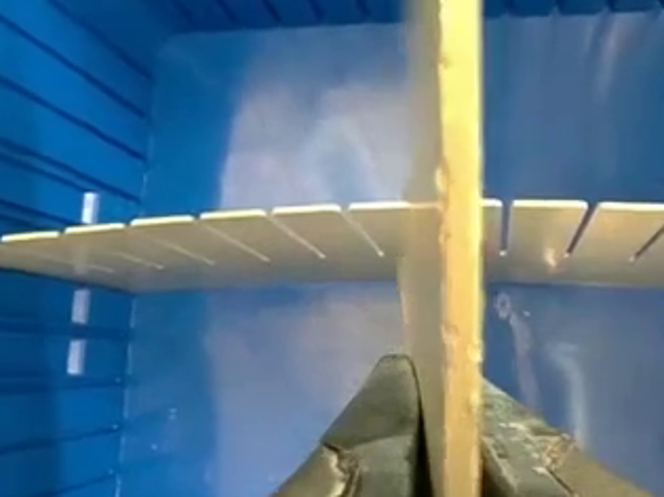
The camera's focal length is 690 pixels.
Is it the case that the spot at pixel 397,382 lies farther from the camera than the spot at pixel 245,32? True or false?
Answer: false
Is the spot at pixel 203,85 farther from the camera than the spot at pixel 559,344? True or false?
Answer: true
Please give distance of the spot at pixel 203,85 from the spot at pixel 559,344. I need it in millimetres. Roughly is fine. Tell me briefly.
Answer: That's roughly 214 mm.
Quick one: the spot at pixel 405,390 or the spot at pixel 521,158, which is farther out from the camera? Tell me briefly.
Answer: the spot at pixel 521,158
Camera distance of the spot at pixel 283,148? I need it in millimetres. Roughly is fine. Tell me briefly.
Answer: 334 mm from the camera.
